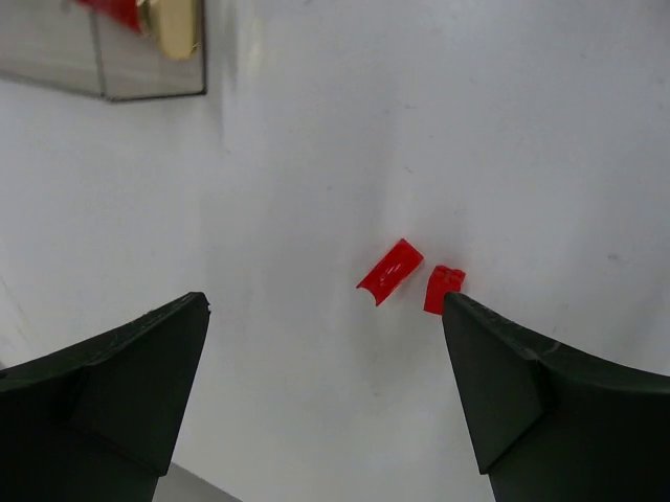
Input: Can you tell how far the surface at (x=486, y=329) is from the camera, in cm? No need to be exact. Don't use digits.
Output: eleven centimetres
Input: For my depth test, please say which of the surface at (x=112, y=471) and the surface at (x=422, y=237) is the farther object.
Output: the surface at (x=422, y=237)
Input: Not the pixel distance, the real one: how far is the surface at (x=422, y=237) from the surface at (x=650, y=404), in cm? No need to be exact. Don't use digits.
Output: sixteen centimetres
Input: In this picture, how far from the camera is the surface at (x=650, y=404), in cm? No need to be exact. Don't use digits.
Output: five centimetres
Input: Does the surface at (x=77, y=94) lie beyond 10 centimetres of the camera? (yes/no)
Output: yes
Input: I'd like to know the distance between the surface at (x=424, y=196) and the surface at (x=194, y=340). Use cm. No need to be exact. Don't use digits.
Output: thirteen centimetres
Input: does the surface at (x=424, y=196) exceed 41 centimetres in distance from the camera
(yes/no)
Output: no
